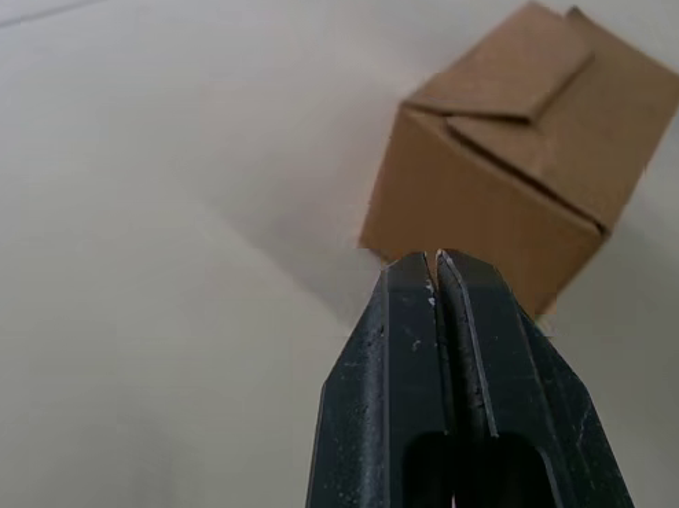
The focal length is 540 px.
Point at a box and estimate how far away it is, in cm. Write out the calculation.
Position in the image: (520, 151)
Edges: (411, 97), (621, 208)
Apparent size = √((621 − 411)² + (208 − 97)²) = 238 px
Real size ≈ 6.5 cm
Depth = focal length × real size ÷ apparent size = 540 × 6.5 ÷ 238 = 14.7 cm
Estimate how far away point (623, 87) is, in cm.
18.7
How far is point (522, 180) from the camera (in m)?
0.147
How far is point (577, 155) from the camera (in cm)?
15.6
